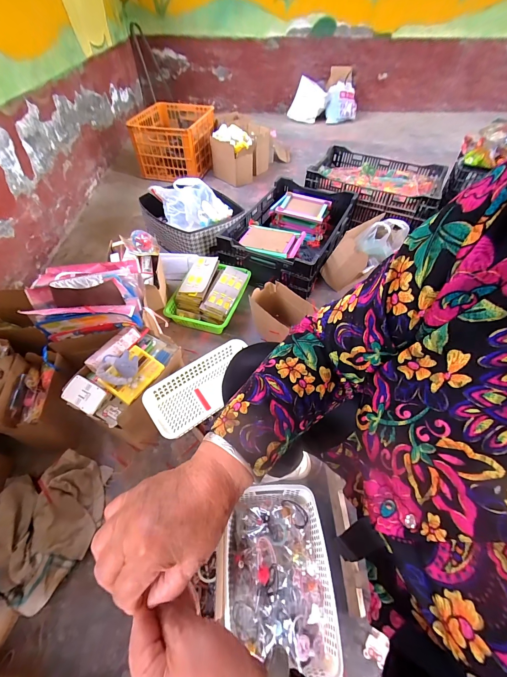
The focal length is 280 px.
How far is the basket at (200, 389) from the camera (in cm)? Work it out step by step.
Endpoints: (144, 407), (247, 345)
Real size ≈ 27.8 cm
Apparent size = √((247 - 144)² + (407 - 345)²) = 120 px
Depth = focal length · real size / apparent size = 280 · 27.8 / 120 = 64.9 cm
